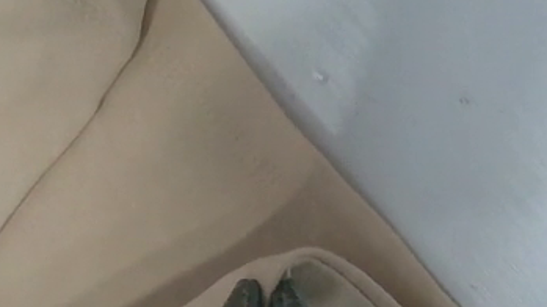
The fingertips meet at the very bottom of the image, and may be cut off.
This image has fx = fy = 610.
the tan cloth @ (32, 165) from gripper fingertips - 0.10 meters
